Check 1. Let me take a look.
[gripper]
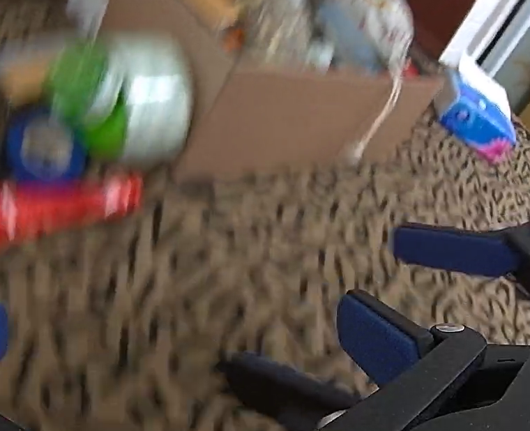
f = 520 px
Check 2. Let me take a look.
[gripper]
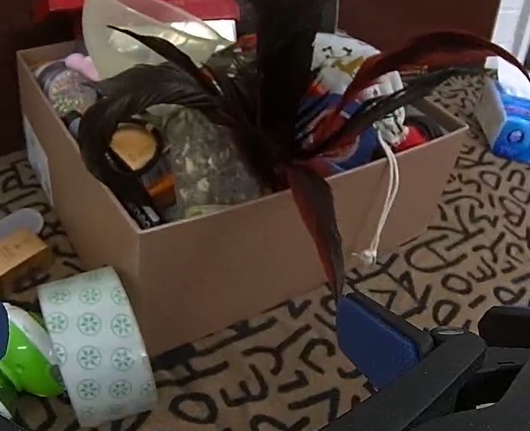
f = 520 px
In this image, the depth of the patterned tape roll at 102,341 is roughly 25 centimetres.
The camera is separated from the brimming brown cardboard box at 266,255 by 33 centimetres.
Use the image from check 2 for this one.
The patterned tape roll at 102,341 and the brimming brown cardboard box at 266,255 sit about 12 centimetres from each other.
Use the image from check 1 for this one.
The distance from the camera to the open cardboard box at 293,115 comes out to 40 centimetres.
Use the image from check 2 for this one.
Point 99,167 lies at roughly 28 centimetres from the camera.
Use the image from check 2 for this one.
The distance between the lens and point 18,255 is 35 centimetres.
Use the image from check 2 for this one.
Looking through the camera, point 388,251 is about 45 centimetres away.
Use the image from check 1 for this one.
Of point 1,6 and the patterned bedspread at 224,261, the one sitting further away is point 1,6.
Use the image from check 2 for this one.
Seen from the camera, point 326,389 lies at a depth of 34 centimetres.
